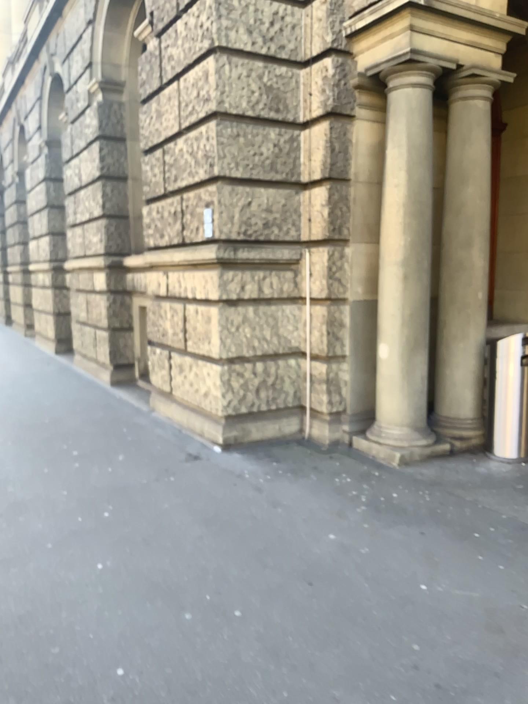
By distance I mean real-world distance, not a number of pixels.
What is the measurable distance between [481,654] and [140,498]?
7.73 ft

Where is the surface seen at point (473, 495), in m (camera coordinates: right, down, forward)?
(1.43, 1.02, 4.02)

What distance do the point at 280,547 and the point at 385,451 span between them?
5.42 ft

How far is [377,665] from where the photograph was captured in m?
2.34

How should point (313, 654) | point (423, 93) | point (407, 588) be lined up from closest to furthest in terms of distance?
point (313, 654) < point (407, 588) < point (423, 93)

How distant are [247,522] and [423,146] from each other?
316 cm

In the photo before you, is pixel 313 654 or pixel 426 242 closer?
pixel 313 654

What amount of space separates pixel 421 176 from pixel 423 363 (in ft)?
4.96

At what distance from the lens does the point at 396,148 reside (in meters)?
4.61

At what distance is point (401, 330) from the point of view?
4.72 metres

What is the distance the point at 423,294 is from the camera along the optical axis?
4.78m

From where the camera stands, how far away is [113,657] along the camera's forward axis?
7.76 feet

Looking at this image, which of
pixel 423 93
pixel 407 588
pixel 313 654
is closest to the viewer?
pixel 313 654

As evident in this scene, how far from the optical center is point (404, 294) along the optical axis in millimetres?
4680

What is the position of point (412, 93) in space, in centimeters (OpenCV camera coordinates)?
(115, -193, 457)

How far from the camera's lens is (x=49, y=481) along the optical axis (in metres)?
4.28

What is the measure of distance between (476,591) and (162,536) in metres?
1.71

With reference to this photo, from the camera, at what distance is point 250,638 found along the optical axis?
2.50m

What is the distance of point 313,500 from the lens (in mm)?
3973

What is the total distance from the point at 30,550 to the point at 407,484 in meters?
2.52

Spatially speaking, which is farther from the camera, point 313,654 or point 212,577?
point 212,577

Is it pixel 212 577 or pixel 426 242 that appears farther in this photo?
pixel 426 242

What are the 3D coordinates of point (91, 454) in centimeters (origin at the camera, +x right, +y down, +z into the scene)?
(-142, 90, 488)
